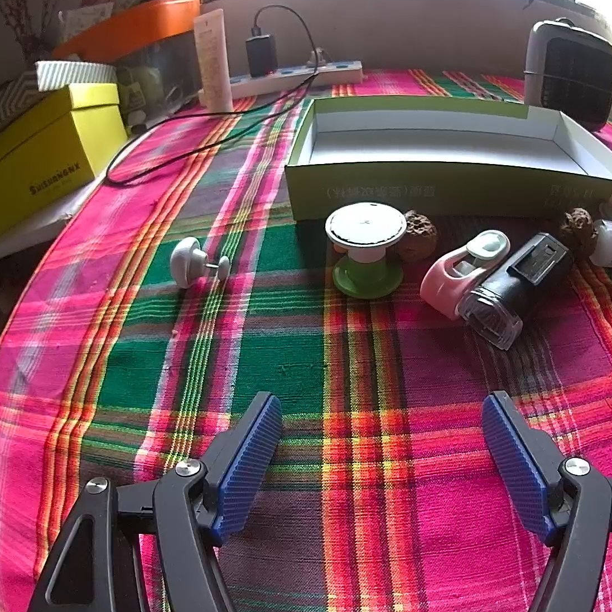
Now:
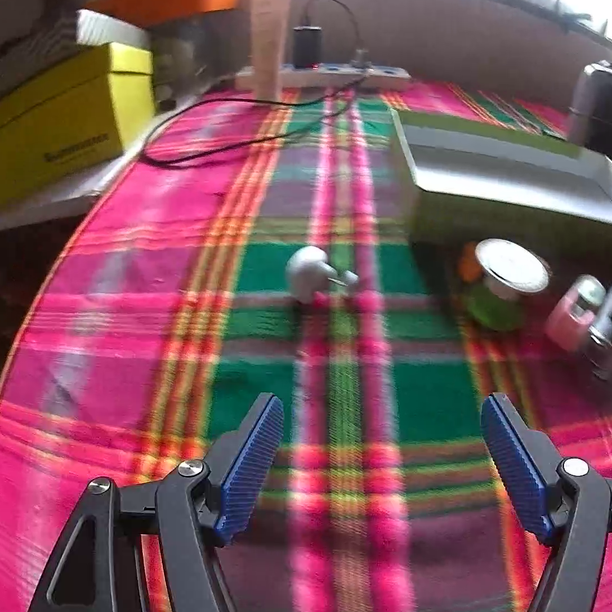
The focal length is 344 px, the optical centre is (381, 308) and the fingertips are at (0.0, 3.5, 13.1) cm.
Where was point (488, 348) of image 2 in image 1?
[350, 318]
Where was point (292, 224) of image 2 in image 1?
[201, 221]
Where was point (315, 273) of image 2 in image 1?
[184, 262]
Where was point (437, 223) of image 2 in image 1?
[315, 199]
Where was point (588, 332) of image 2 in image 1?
[471, 291]
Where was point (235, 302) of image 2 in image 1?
[139, 294]
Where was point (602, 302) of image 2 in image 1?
[503, 256]
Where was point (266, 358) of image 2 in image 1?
[148, 338]
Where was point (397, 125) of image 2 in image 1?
[306, 112]
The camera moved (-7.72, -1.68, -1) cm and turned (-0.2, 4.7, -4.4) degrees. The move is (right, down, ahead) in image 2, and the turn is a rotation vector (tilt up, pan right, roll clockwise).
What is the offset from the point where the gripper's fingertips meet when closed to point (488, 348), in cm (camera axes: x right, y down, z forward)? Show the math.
In image 1: (350, 318)
Lens distortion: small
With the camera's turn undone = (350, 318) rotated by (0.2, -4.7, 4.4) degrees = (321, 313)
Disparity in x = 321 - 488 = -167 px
Pixels from centre = 321 - 381 = -60 px
Depth = (focal length * move right - pixels from centre * move ahead) / disparity = (344 * (-7.72) - (-60) * (-1)) / (-167) = (-2655.68 - 60) / (-167) = -2715.68 / (-167) = 16.3 cm
Right of the camera ~ 5.3 cm
Down from the camera ~ 2.0 cm
Offset = (right, down, depth) - fingertips = (5.3, 2.0, 16.3) - (0.0, 3.5, 13.1) = (5.3, -1.5, 3.2) cm
Between the fingers? no
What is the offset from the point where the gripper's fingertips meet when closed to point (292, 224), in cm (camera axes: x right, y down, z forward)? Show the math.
In image 1: (201, 221)
Lens distortion: too large to triangulate
Depth ~ 20.1 cm
Right of the camera ~ -5.5 cm
Down from the camera ~ -5.1 cm
Offset = (right, down, depth) - fingertips = (-5.5, -5.1, 20.1) - (0.0, 3.5, 13.1) = (-5.5, -8.6, 7.0) cm
Between the fingers? no
